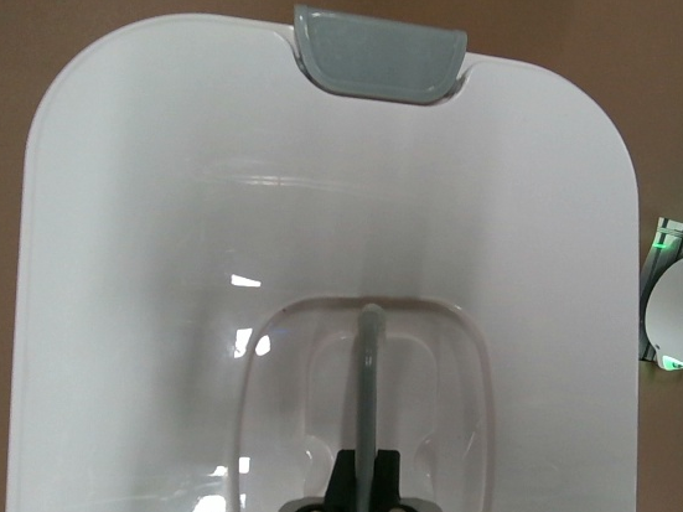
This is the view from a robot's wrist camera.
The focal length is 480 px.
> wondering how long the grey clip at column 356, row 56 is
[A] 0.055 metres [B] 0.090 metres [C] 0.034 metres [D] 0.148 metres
[A]
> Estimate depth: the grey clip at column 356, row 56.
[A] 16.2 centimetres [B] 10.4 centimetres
[A]
